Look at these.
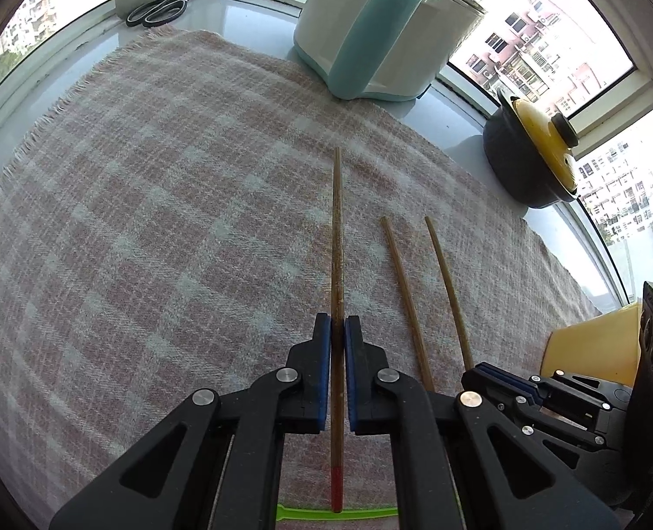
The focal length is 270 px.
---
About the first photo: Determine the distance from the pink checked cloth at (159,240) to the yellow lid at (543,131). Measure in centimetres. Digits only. 39.1
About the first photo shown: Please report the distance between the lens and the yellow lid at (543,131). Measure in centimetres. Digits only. 21.0
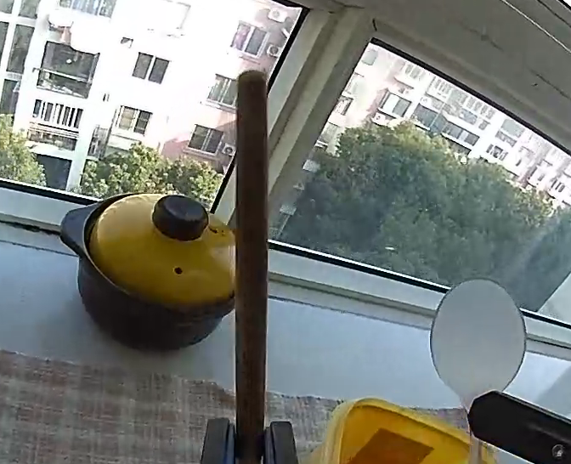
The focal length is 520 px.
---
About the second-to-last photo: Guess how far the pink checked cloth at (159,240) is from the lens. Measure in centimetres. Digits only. 13.8
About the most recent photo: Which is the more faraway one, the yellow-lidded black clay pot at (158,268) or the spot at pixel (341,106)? spot at pixel (341,106)
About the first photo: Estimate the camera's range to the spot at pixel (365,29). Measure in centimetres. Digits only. 12.8
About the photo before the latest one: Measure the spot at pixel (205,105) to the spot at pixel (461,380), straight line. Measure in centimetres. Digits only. 28.6
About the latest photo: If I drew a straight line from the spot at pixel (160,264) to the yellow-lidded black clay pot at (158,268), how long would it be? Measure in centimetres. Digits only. 0.4
